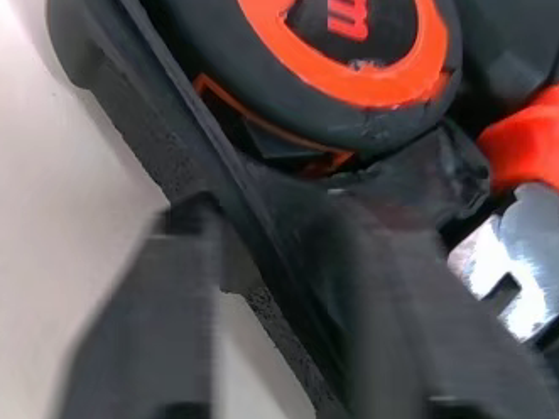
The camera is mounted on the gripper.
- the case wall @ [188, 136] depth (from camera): 96 millimetres.
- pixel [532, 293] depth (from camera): 117 millimetres.
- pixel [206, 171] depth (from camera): 94 millimetres.
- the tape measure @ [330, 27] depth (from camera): 109 millimetres.
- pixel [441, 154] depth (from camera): 116 millimetres.
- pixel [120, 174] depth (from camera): 120 millimetres.
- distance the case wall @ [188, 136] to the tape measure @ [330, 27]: 31 millimetres.
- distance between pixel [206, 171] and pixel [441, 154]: 44 millimetres.
